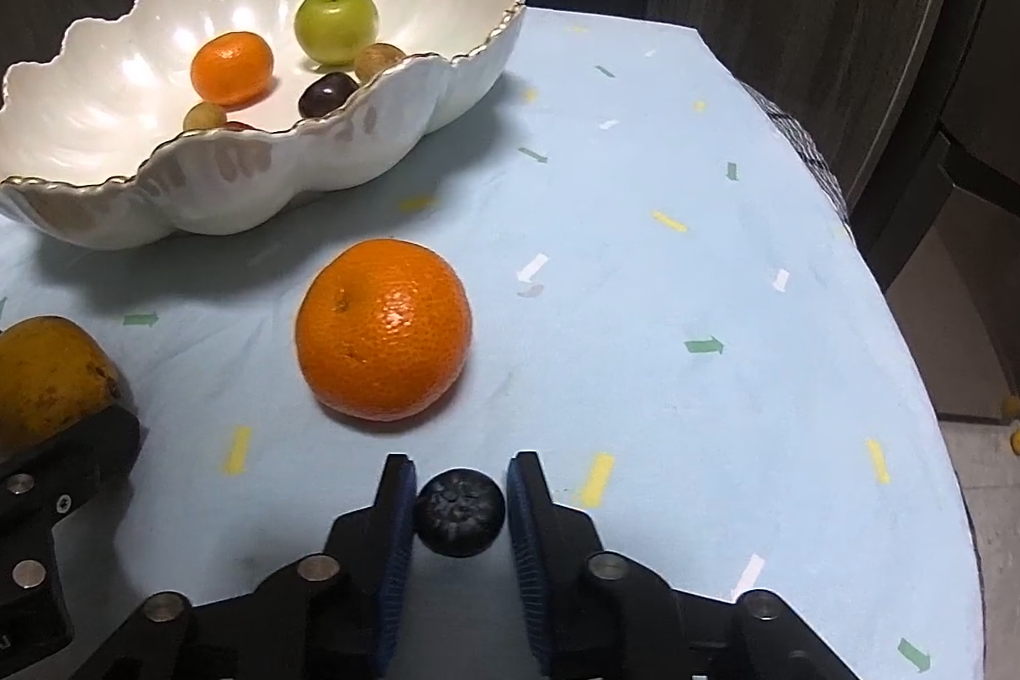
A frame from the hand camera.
Judging by the image, which way, down or up, should the large orange at [383, 325] go to reach the small dark berry?
Down
Is the large orange at [383, 325] broader than 1 inch? Yes or no?
Yes
